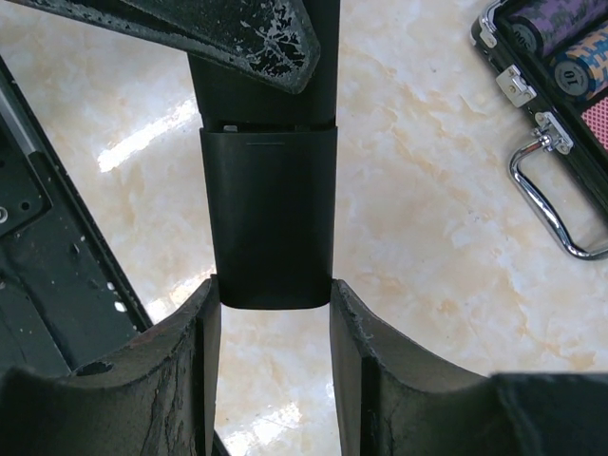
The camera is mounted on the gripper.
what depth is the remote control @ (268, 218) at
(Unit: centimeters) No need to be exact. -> about 12 centimeters
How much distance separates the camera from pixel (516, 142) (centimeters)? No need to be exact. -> about 33 centimeters
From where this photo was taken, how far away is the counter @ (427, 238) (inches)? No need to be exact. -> about 13 inches
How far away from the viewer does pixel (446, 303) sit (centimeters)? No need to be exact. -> about 33 centimeters
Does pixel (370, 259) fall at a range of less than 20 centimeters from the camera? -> no
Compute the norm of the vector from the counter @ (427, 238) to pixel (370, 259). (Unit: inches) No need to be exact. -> about 2 inches
